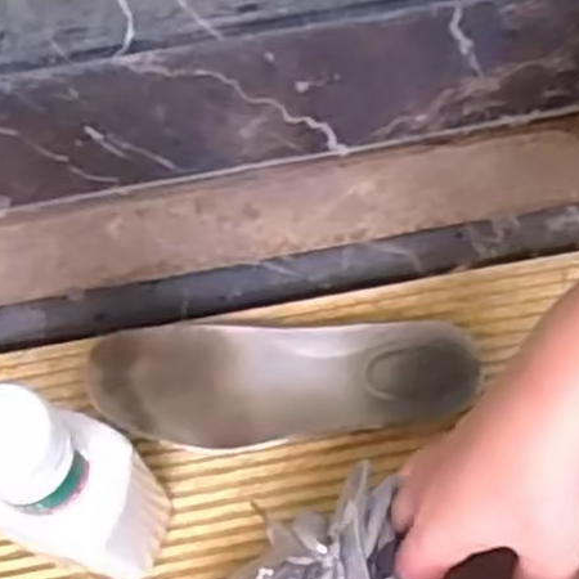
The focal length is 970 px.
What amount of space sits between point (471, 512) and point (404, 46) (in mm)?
269

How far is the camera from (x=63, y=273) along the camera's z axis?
23.72 inches

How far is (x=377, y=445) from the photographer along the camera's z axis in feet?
1.782

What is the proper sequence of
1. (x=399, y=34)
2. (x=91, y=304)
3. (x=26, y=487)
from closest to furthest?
(x=26, y=487) < (x=399, y=34) < (x=91, y=304)

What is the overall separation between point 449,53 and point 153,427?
264mm

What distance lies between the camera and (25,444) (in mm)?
353

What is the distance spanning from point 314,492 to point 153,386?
10.8cm

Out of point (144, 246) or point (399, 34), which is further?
point (144, 246)

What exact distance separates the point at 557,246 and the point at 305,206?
0.159 metres

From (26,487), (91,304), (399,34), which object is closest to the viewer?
(26,487)

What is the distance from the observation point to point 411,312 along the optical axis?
577 mm

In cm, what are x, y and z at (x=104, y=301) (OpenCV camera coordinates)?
(-11.3, 0.8, 59.6)

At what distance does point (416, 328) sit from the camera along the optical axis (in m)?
0.561

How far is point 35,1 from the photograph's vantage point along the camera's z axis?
1.600 feet

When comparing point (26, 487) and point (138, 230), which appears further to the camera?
point (138, 230)

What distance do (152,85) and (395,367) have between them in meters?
0.203

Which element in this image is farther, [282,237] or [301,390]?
[282,237]

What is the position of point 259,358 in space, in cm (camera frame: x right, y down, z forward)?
(-1.7, 4.0, 55.5)

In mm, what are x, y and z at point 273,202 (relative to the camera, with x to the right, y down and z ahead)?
(-10, -54, 619)

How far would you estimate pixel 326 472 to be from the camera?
54.0 cm

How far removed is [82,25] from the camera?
48.5cm

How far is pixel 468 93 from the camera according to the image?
0.594 m

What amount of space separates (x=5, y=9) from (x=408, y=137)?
0.257 meters
